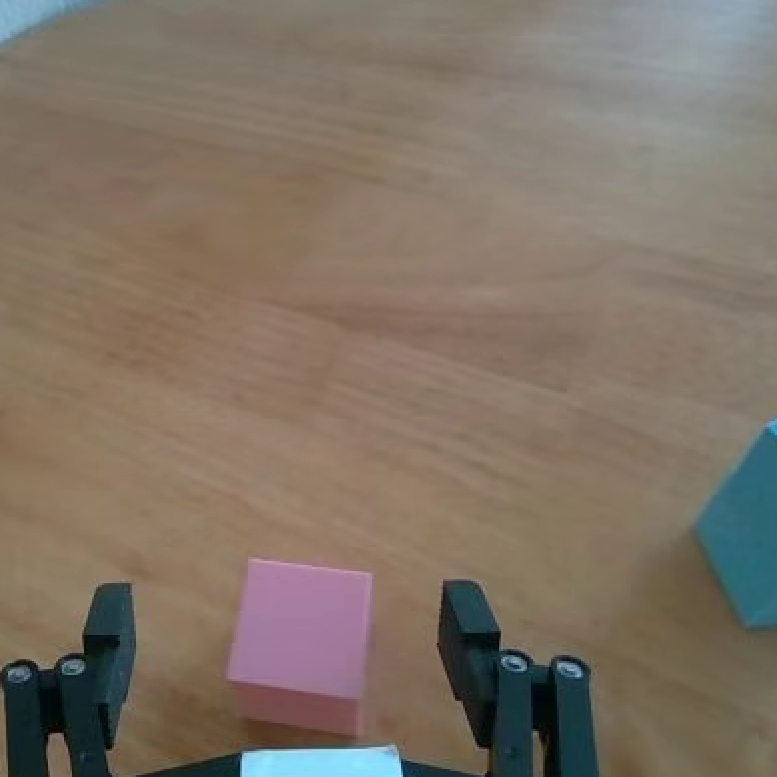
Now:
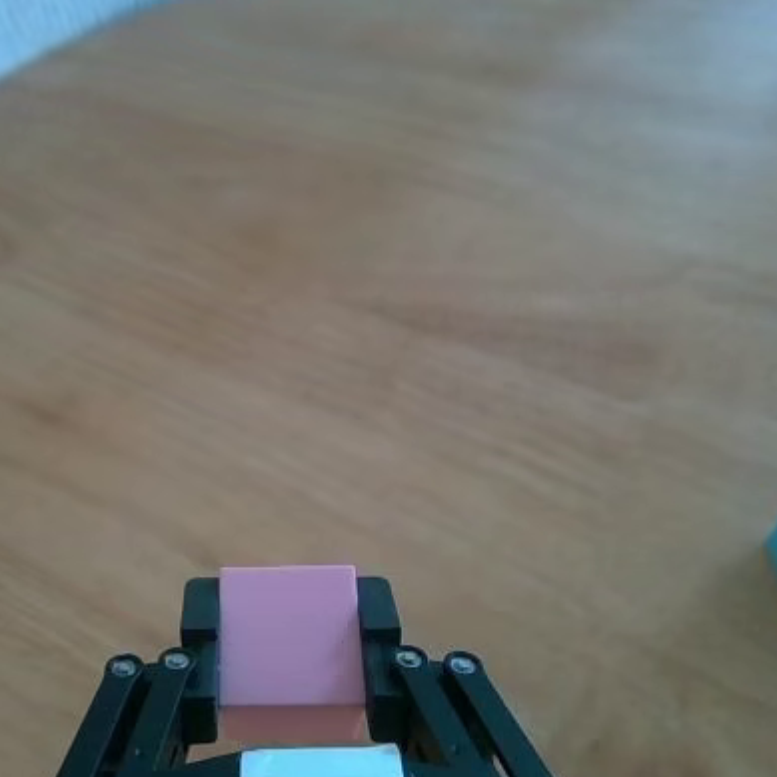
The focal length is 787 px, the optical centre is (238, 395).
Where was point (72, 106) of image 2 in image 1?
[2, 112]
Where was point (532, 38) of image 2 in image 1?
[462, 29]
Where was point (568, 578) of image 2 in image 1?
[502, 573]
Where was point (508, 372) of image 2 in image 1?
[440, 366]
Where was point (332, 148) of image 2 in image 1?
[264, 146]
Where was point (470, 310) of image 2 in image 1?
[402, 305]
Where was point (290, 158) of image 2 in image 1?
[222, 158]
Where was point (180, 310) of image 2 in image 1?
[111, 317]
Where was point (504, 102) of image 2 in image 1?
[435, 94]
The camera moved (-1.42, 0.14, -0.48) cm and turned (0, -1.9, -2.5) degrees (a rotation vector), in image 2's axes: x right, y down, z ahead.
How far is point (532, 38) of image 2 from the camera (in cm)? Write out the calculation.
Match in image 1: (462, 29)
Lens distortion: small
Without the rotation = (462, 29) rotated by (0, 1.9, 2.5) degrees = (506, 36)
Parallax in x = 506 - 532 = -26 px
Pixels from centre = 506 - 238 = 268 px
Depth = (focal length * move right - pixels from centre * move ahead) / parallax = (787 * (-1.42) - 268 * (-0.48)) / (-26) = (-1117.54 - (-128.64)) / (-26) = -988.9 / (-26) = 38.0 cm
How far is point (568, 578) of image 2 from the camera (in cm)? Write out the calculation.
Match in image 1: (502, 573)
Lens distortion: small
Without the rotation = (502, 573) rotated by (0, 1.9, 2.5) degrees = (523, 587)
Parallax in x = 523 - 568 = -45 px
Pixels from centre = 523 - 238 = 285 px
Depth = (focal length * move right - pixels from centre * move ahead) / parallax = (787 * (-1.42) - 285 * (-0.48)) / (-45) = (-1117.54 - (-136.8)) / (-45) = -980.74 / (-45) = 21.8 cm
